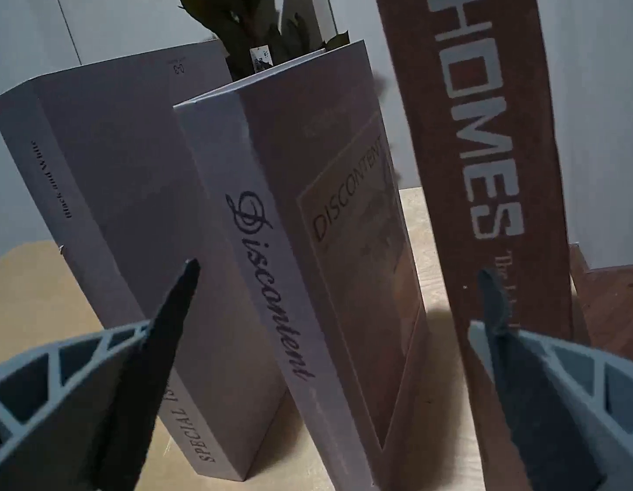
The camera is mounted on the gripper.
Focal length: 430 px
Along the camera's viewing axis, point <627, 123> is 1.22 metres out.
The image puts point <240, 116> at a depth of 0.14 metres.
Between point <462, 173> and point <303, 26>, the more distant from the lens is point <303, 26>.
Measured from the camera, point <392, 397> is 0.26 metres away.
Point <0, 150> is at a depth of 1.94 metres.
The estimated depth of point <594, 98> from the camera is 1.22 metres.
Point <0, 150> lies at a distance from point <240, 116> of about 2.41 metres.
